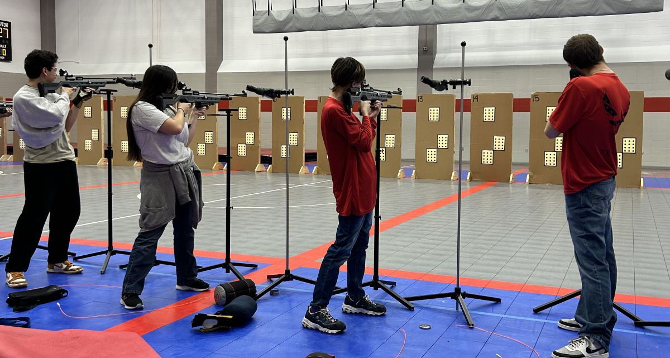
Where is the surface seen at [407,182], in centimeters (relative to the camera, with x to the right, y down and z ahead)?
(149, 8, 1206)

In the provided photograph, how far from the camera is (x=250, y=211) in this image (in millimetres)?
8094

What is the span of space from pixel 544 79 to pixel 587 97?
42.4ft

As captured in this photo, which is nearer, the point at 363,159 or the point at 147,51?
the point at 363,159

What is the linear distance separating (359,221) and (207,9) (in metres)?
15.9

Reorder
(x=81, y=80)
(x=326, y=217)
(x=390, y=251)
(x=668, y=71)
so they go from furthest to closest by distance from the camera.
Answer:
(x=326, y=217) > (x=390, y=251) > (x=81, y=80) > (x=668, y=71)

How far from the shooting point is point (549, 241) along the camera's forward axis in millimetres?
6086

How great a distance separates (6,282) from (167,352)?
191 cm

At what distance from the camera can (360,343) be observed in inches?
127

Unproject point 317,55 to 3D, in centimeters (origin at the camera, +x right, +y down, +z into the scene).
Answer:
(-50, -360, 1720)

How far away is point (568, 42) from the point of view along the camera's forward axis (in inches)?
122

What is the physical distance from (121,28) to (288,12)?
23.0 ft

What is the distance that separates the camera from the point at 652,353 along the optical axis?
3.11 m

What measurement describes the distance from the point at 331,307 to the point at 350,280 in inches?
10.7

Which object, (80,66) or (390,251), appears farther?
(80,66)

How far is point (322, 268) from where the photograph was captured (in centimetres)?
343

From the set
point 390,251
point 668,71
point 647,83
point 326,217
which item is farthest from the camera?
point 647,83

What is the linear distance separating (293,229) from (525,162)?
10826mm

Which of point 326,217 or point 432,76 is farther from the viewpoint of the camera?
point 432,76

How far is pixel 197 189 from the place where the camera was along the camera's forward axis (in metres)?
4.11

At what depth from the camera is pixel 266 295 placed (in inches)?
163

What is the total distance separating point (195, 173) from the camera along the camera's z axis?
4.19 m

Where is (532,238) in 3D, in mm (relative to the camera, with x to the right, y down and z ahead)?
(2084, 631, 6234)
